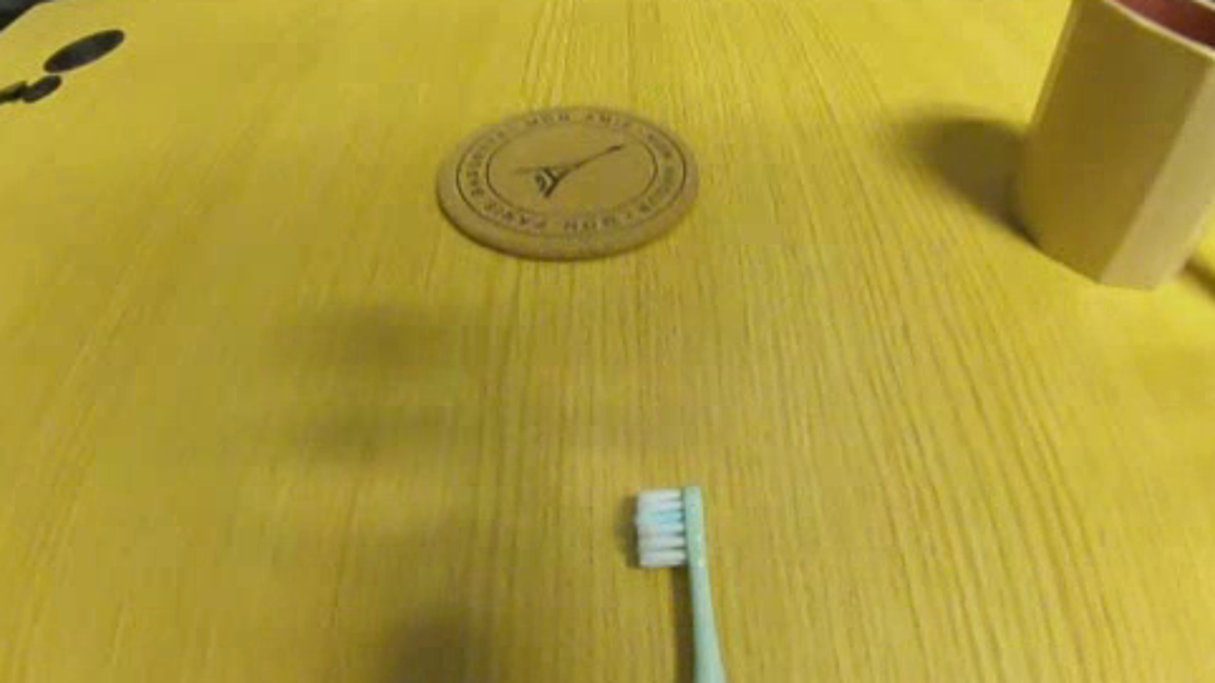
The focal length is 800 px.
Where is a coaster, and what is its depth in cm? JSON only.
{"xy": [570, 185], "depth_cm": 28.0}
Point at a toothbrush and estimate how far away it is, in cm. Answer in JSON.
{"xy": [671, 525], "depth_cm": 19.1}
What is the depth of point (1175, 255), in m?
0.239
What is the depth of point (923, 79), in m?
0.345
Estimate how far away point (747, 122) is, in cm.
31.4
